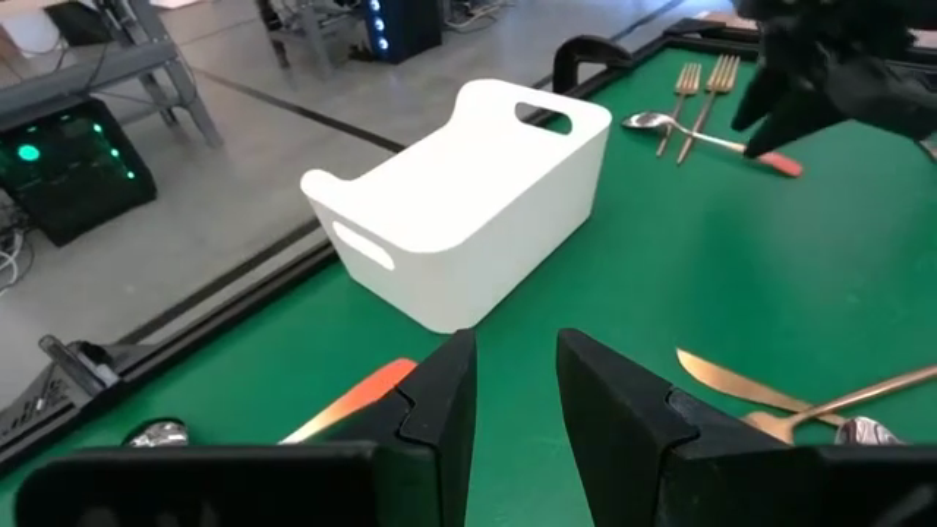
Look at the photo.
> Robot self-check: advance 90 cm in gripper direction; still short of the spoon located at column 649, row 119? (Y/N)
N
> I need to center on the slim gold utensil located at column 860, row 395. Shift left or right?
right
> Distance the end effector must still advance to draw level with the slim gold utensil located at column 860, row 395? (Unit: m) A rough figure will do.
0.11 m
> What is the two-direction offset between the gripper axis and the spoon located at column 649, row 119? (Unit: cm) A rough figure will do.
16 cm to the right, 3 cm up
